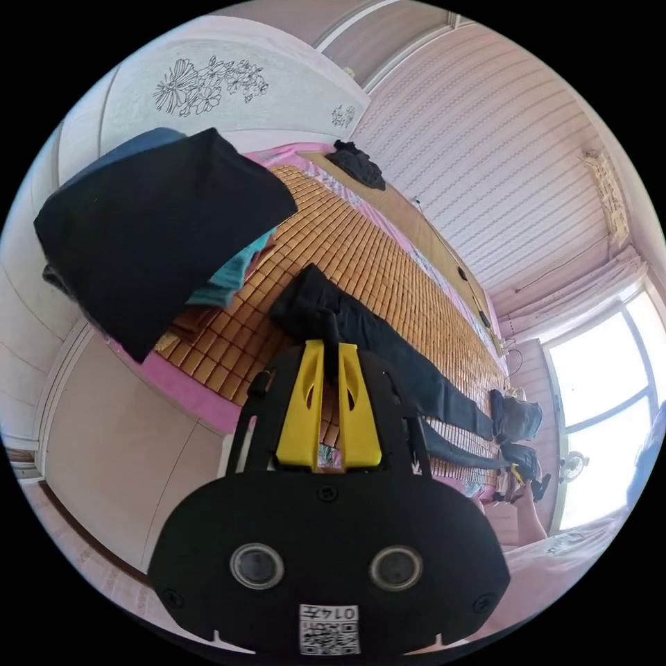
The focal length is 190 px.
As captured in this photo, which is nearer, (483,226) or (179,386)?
(179,386)

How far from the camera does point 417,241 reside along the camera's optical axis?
3.263 feet

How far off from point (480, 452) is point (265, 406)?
3.128 ft

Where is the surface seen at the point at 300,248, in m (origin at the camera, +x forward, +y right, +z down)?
(0.451, -0.089, -0.227)

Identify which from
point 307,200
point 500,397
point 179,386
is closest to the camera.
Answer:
point 179,386

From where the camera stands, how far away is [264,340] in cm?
32.1

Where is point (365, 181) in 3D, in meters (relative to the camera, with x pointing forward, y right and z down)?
(0.950, 0.174, -0.961)

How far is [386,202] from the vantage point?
0.99 m

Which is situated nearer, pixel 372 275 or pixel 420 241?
pixel 372 275

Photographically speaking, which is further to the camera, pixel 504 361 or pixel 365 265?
pixel 504 361

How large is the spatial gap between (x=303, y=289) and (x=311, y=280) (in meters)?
0.03

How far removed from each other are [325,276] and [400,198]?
4.475 feet

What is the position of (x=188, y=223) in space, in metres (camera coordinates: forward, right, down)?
(0.122, -0.128, -0.100)

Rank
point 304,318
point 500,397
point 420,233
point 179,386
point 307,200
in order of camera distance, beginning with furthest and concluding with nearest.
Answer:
point 420,233 → point 500,397 → point 307,200 → point 304,318 → point 179,386

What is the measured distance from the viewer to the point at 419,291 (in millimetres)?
727

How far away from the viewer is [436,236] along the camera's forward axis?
4.397 ft

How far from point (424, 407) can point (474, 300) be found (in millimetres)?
1242

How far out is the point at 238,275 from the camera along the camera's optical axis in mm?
201

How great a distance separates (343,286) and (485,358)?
1042mm

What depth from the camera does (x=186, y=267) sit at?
12.7 centimetres

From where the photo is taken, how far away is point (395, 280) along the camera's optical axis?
0.64 meters

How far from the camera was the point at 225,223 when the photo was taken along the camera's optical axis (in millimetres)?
157

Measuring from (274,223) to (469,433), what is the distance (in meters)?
0.85
